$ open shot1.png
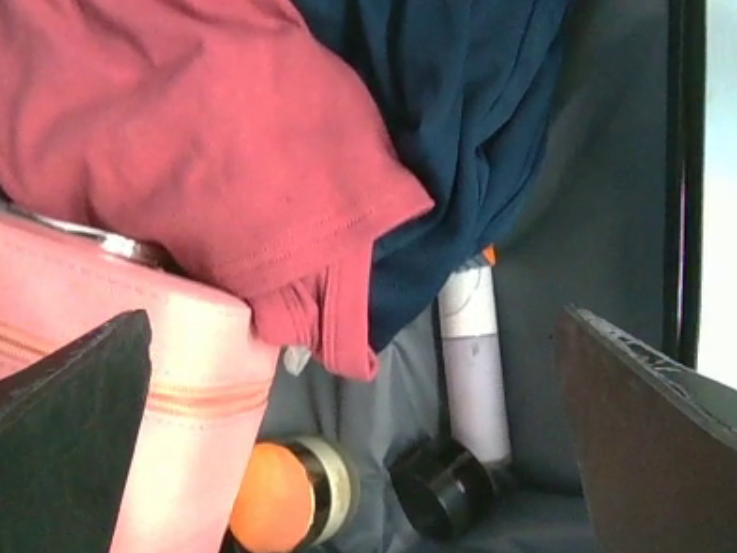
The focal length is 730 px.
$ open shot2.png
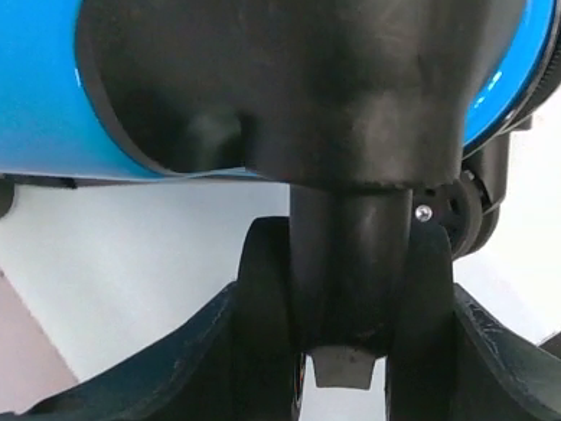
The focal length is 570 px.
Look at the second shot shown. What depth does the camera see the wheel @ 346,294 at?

approx. 11 centimetres

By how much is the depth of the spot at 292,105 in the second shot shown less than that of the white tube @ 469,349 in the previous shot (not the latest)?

30 centimetres

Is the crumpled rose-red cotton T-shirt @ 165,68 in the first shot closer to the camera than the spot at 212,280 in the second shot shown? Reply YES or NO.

YES

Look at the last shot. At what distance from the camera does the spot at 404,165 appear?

approx. 9 centimetres

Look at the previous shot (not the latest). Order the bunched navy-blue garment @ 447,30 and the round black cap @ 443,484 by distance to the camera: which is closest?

the bunched navy-blue garment

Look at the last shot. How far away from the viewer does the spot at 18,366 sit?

approx. 47 centimetres

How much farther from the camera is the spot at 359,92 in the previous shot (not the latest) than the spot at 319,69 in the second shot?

22 centimetres

